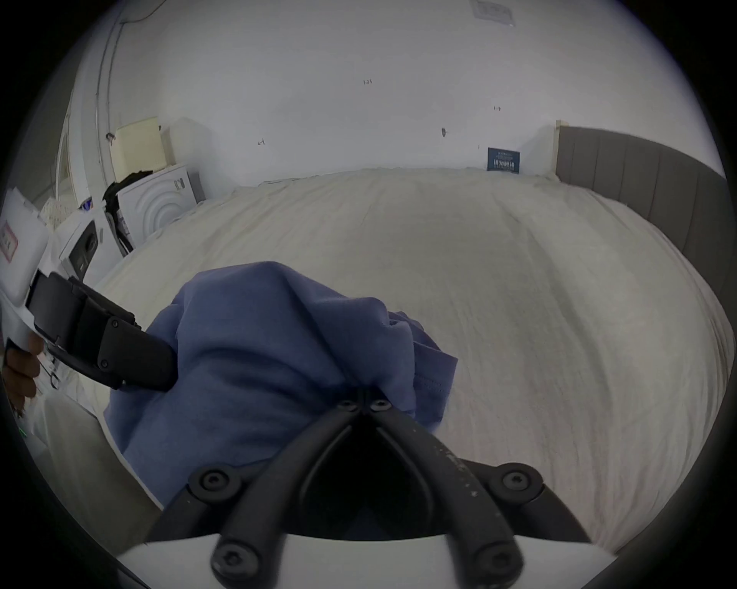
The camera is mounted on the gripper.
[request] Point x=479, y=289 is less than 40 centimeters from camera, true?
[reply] Yes.
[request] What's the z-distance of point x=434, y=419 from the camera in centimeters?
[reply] In camera coordinates, point x=434, y=419 has a depth of 10.6 centimeters.
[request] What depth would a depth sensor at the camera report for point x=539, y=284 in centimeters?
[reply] The range from the camera to point x=539, y=284 is 17.3 centimeters.
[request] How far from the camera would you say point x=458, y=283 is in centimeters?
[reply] Measured from the camera, point x=458, y=283 is 19.0 centimeters away.
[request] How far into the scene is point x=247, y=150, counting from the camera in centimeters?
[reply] Point x=247, y=150 sits 98.4 centimeters from the camera.
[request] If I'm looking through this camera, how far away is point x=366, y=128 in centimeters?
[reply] The camera is separated from point x=366, y=128 by 85.6 centimeters.
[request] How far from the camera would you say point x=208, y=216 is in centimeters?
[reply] The distance from the camera to point x=208, y=216 is 58.4 centimeters.
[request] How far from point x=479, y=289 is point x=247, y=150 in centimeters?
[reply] Point x=247, y=150 and point x=479, y=289 are 143.4 centimeters apart.
